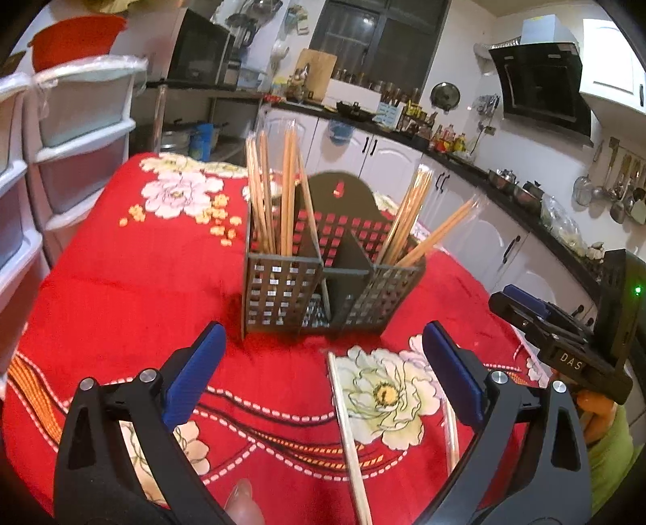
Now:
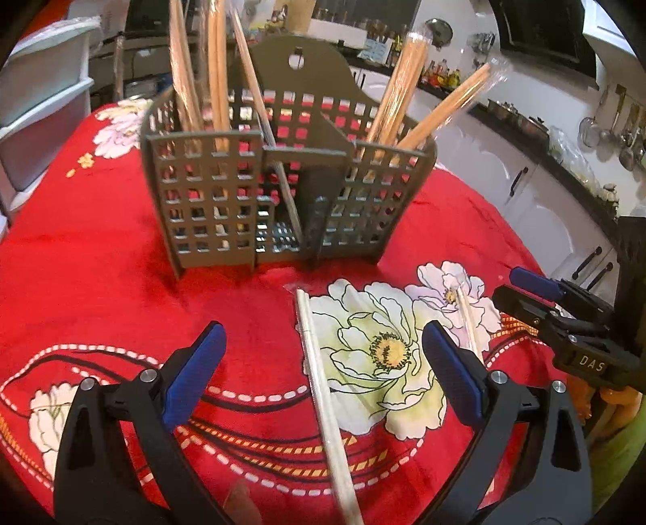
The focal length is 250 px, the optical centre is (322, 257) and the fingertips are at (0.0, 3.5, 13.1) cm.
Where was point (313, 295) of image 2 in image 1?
[337, 356]
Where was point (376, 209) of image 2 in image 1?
[383, 301]
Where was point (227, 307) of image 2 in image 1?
[281, 362]
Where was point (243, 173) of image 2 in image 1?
[305, 282]
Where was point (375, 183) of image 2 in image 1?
[384, 287]
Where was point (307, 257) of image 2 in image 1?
[334, 330]
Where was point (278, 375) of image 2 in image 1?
[316, 405]
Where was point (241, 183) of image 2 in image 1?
[302, 288]
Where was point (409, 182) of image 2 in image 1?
[407, 285]
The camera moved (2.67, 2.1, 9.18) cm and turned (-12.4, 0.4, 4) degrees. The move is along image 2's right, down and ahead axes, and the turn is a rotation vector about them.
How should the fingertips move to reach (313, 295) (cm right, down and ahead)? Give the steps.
Same point in image 1: (337, 356)
Lens distortion: too large to triangulate
Estimated depth: about 17.8 cm
Right of the camera = (x - centre x) * depth / focal length = (313 - 322) * 17.8 / 250 = -0.6 cm
Down from the camera = (y - centre y) * depth / focal length = (295 - 257) * 17.8 / 250 = 2.7 cm
From the fingertips = (right, down, depth) - fingertips = (-0.6, 2.7, 17.8) - (0.0, 3.5, 13.1) = (-0.6, -0.8, 4.7) cm
Between the fingers? no
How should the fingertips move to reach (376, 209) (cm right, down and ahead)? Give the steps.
Same point in image 1: (383, 301)
Lens distortion: too large to triangulate
Estimated depth: about 17.9 cm
Right of the camera: about 4.0 cm
Down from the camera: about -3.6 cm
From the fingertips = (right, down, depth) - fingertips = (4.0, -3.6, 17.9) - (0.0, 3.5, 13.1) = (4.0, -7.1, 4.8) cm
Between the fingers? no
